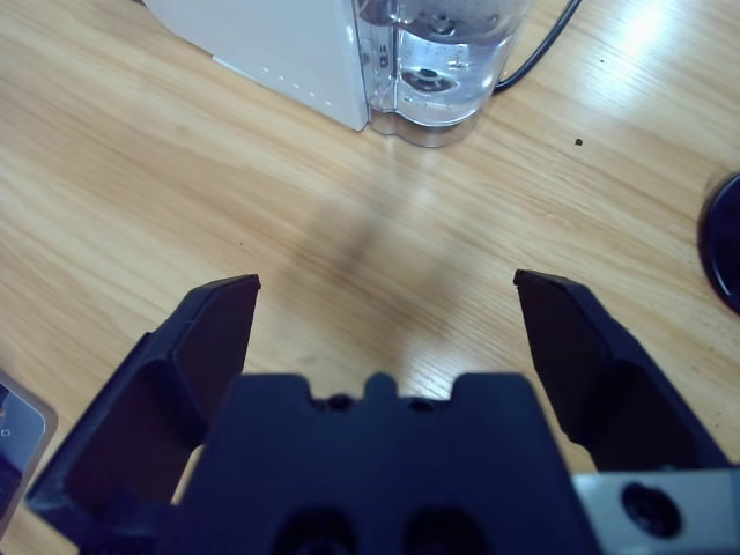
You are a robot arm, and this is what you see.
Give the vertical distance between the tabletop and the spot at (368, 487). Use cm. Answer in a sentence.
Its height is 18.2cm.
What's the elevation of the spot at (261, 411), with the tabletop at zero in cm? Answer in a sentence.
It's 17.3cm up.
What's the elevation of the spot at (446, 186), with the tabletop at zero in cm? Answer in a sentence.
It's 0.0cm up.
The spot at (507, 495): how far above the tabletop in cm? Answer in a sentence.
It's 18.2cm up.
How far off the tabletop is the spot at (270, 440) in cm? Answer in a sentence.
It's 17.7cm up.
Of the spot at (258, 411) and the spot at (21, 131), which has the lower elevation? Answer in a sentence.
It's the spot at (21, 131).
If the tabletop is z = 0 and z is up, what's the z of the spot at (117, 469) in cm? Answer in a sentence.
Its height is 16.5cm.
